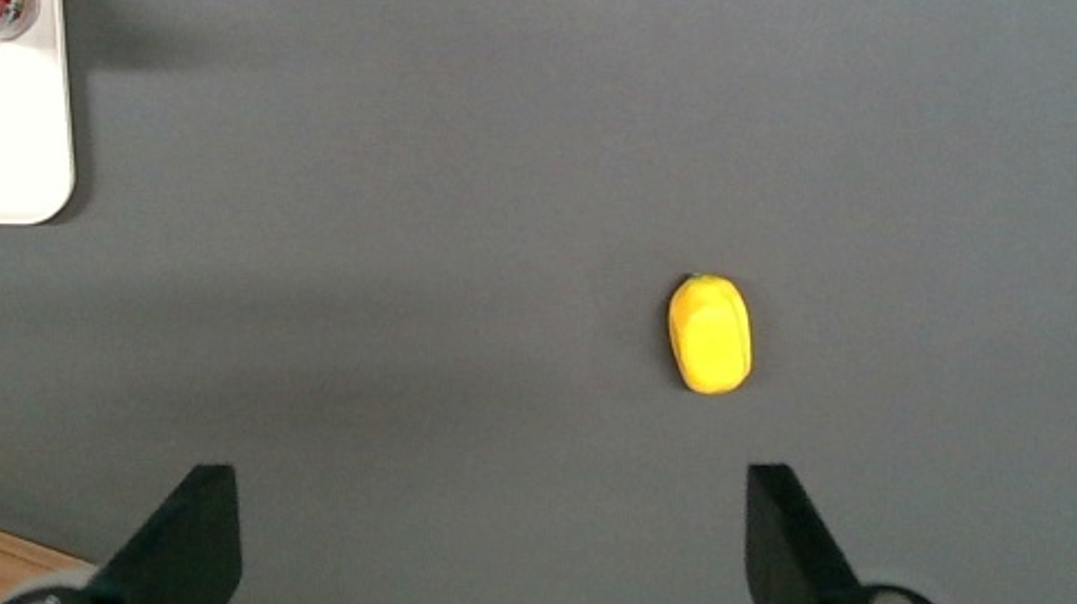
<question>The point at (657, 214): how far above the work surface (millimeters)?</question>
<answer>It's 0 millimetres up.</answer>
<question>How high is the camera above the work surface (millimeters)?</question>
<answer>It's 572 millimetres up.</answer>
